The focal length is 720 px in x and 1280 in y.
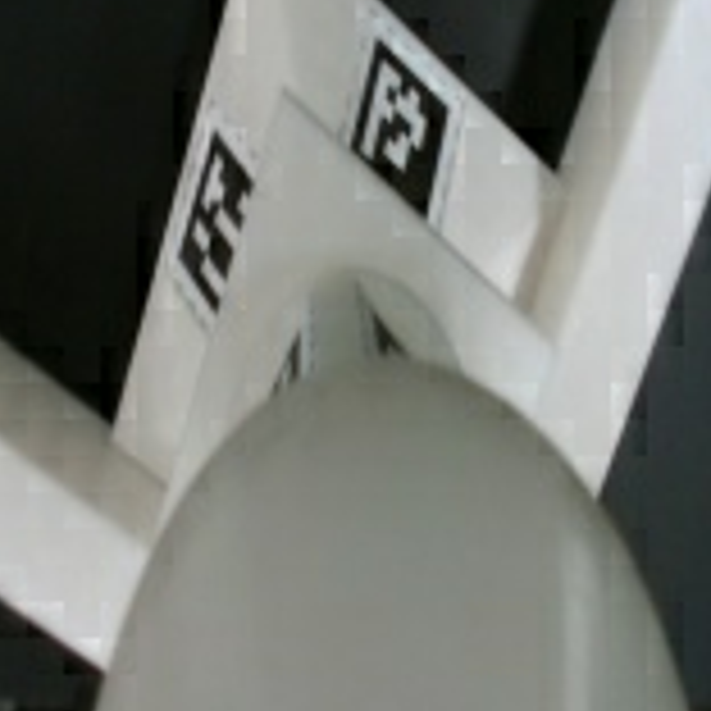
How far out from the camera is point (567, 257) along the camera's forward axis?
0.17 meters

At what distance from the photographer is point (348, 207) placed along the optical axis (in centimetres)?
12.6

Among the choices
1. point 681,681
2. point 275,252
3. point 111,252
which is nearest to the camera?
point 275,252

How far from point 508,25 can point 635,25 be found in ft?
0.10

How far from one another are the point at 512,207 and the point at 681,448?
0.227 ft

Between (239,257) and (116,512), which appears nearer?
(239,257)

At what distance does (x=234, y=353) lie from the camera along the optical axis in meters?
0.13

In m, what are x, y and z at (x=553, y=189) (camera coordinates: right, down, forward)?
(0.049, -0.023, 0.182)

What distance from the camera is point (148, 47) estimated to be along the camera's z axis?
0.18 m

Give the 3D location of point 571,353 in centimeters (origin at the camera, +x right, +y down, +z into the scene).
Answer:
(4.9, 0.0, 16.6)

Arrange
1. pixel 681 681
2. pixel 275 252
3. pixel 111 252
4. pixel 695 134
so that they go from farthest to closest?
pixel 681 681 → pixel 111 252 → pixel 695 134 → pixel 275 252

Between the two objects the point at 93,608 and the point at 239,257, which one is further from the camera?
the point at 93,608

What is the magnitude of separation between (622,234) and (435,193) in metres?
0.04

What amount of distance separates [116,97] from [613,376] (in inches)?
4.91

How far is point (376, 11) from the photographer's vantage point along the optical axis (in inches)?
6.75

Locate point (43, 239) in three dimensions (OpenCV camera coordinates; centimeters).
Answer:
(-7.9, -1.7, 18.0)

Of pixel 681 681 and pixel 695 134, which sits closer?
pixel 695 134

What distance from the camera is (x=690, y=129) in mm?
160

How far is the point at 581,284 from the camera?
16.4 centimetres

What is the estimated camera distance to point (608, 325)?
0.17 metres

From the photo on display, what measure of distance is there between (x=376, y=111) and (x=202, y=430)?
6.4cm

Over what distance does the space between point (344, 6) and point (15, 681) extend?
5.39 inches

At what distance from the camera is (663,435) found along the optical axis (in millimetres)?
206
